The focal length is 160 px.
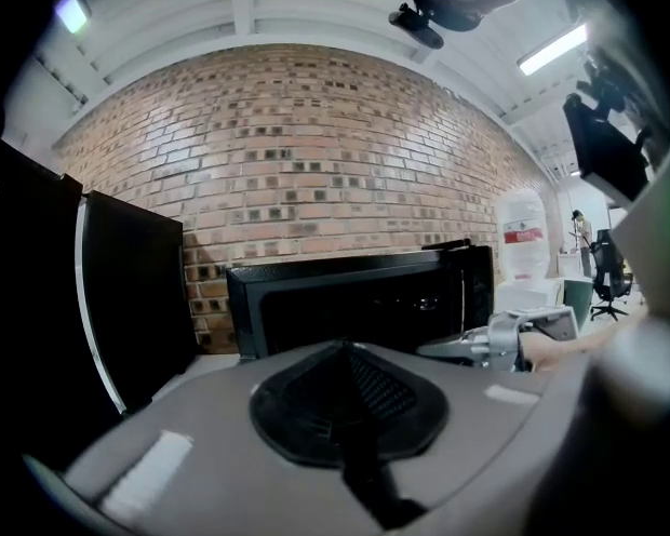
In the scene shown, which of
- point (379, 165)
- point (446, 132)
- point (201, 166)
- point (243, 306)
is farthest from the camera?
point (446, 132)

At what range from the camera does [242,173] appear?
49.5cm

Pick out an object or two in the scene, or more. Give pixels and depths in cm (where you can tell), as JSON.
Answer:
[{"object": "fridge", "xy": [134, 304]}, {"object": "brick wall", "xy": [312, 152], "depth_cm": 55.1}]

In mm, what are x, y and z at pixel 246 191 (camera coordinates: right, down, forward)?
(-310, -267, 503)

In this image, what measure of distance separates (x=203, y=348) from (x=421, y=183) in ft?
3.811

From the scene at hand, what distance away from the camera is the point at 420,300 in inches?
11.74

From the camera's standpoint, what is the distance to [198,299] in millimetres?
473

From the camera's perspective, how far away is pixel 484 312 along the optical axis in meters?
0.226

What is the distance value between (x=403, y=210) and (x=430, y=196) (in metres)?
0.199

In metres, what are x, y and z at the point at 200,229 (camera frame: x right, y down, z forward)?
(-0.470, -0.133, 0.469)

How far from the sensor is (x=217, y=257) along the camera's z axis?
1.603 feet

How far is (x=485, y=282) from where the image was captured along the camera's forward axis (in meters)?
0.221

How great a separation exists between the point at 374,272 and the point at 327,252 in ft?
1.241

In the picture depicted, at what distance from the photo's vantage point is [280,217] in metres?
0.535

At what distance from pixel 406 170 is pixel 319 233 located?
1.697ft

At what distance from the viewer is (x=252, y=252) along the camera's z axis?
1.696ft

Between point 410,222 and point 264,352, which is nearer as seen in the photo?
point 264,352

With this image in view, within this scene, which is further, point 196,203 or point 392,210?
point 392,210
